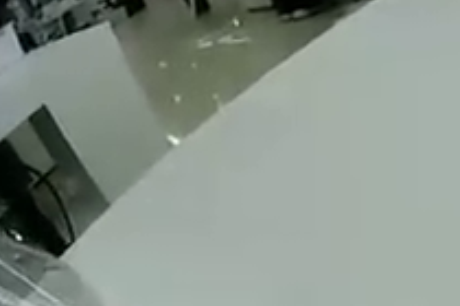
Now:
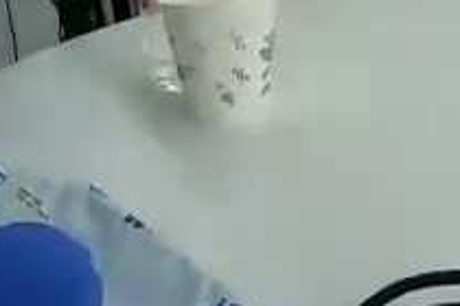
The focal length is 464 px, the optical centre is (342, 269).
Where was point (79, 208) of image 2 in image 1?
out of view
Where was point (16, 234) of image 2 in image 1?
out of view
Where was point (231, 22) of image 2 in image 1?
out of view
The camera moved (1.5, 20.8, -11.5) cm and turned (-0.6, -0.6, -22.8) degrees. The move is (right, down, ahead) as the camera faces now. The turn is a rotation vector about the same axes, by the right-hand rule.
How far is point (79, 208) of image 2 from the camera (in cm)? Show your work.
In image 1: out of view, so can't triangulate
Depth by eye ≈ 18.8 cm
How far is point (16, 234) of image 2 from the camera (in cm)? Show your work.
In image 1: out of view, so can't triangulate
Depth by eye ≈ 17.5 cm
